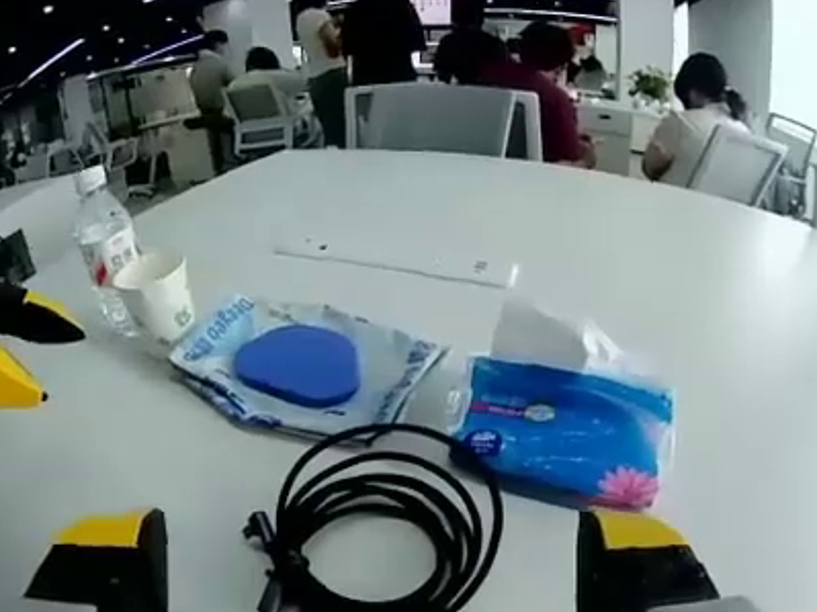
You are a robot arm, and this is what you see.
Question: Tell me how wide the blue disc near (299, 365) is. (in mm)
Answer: 101 millimeters

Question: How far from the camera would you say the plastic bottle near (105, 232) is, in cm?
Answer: 36.1 centimeters

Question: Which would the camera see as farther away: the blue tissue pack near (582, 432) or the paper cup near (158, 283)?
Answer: the paper cup

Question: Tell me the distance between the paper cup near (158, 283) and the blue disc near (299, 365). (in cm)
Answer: 13.9 centimeters

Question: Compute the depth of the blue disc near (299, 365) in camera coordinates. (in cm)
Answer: 33.6 centimeters

